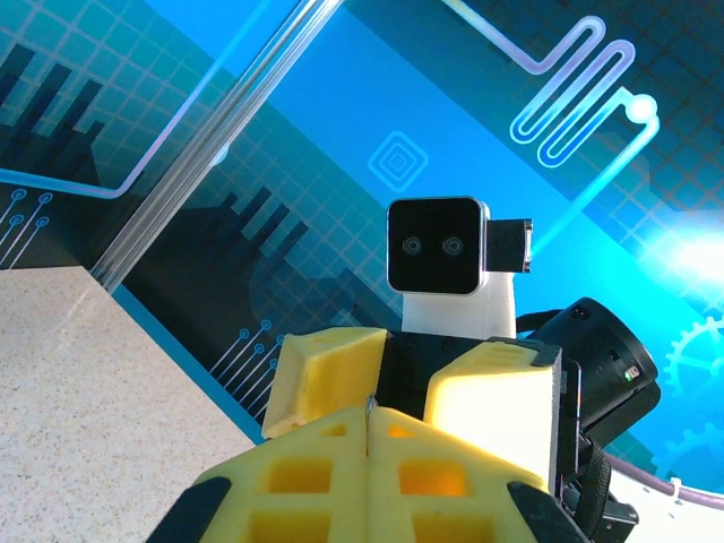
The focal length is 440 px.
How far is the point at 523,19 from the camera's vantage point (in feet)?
2.090

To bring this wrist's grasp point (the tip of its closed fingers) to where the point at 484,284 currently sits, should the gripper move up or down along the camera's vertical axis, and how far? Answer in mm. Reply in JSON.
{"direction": "up", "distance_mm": 28}

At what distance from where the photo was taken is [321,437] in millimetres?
77

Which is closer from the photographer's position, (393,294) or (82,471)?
(82,471)

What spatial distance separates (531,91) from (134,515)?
736 millimetres

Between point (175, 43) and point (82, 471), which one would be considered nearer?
point (82, 471)

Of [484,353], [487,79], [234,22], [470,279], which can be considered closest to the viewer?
[484,353]

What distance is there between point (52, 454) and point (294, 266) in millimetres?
401

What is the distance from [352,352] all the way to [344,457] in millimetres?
73

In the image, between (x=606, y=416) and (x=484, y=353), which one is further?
(x=606, y=416)

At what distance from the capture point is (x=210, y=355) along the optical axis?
766 millimetres

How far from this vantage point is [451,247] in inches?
7.32

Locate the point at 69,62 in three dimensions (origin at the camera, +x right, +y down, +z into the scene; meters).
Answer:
(-0.312, -0.222, 0.465)

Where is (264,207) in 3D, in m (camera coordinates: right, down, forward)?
(-0.163, -0.105, 0.733)

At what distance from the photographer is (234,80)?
69.3 centimetres

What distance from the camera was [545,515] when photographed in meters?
0.056

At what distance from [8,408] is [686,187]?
87.6 cm

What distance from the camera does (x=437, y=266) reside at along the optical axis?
0.617ft

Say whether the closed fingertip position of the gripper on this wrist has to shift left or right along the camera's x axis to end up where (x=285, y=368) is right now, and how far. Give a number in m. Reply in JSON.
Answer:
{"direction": "left", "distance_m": 0.024}

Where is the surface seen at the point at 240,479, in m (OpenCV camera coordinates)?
(-0.018, 0.030, 0.064)

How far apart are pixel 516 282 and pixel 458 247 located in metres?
0.517

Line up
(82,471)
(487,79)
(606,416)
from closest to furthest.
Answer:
(606,416), (82,471), (487,79)

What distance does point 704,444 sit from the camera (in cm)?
62.9

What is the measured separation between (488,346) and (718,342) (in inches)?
26.20

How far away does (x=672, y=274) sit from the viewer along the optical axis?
24.50 inches

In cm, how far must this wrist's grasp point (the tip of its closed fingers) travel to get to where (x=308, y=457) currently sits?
2.5

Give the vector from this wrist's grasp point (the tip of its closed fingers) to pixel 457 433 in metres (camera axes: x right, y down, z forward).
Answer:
(0.020, 0.003, 0.006)
